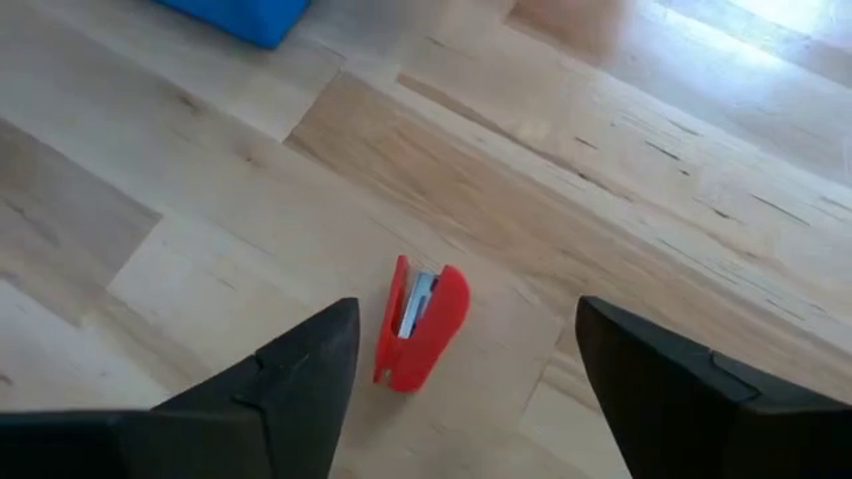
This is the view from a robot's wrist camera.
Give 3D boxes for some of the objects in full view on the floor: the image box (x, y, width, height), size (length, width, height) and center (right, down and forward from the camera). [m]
- red stapler: [374, 255, 96, 138], [0.037, 0.024, 0.016], [-0.001, 0.027, 0.131] m

